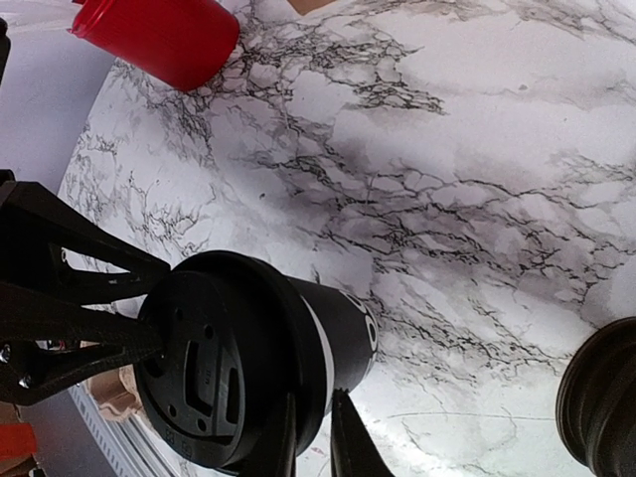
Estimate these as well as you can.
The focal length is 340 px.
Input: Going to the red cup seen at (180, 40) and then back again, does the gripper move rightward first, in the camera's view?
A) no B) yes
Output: A
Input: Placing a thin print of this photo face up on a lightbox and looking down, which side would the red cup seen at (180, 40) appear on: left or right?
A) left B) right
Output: A
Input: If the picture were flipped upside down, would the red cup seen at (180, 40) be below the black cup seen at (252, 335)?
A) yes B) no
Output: A
